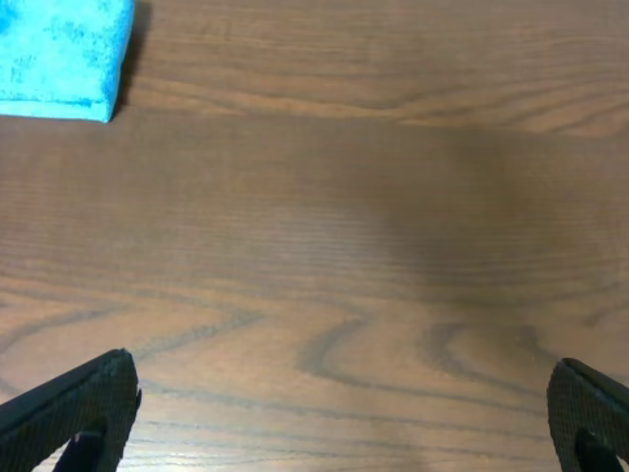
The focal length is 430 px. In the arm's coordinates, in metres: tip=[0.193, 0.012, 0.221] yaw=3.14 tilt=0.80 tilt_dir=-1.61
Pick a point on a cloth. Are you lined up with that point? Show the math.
Cloth: at (24, 57)
Going straight down, the gripper lands at: (327, 398)
Gap right in the picture: about -0.256 m
Gap up in the picture: about 0.261 m
Picture right, in the arm's axes = (cos(yaw), sin(yaw)) = (cos(3.14), sin(3.14)) = (-1.000, 0.002)
Picture up, in the arm's axes = (-sin(yaw), cos(yaw)) = (-0.002, -1.000)
Move = gap right * picture right + gap up * picture up = -0.256 * (-1.000, 0.002) + 0.261 * (-0.002, -1.000) = (0.255, -0.262) m
New position = tip + move = (0.193, 0.012) + (0.255, -0.262) = (0.448, -0.250) m
Length of the move = sqrt(0.255^2 + (-0.262)^2) = 0.366 m
Lined up (within 0.02 m)? 0.366 >= 0.02, so no
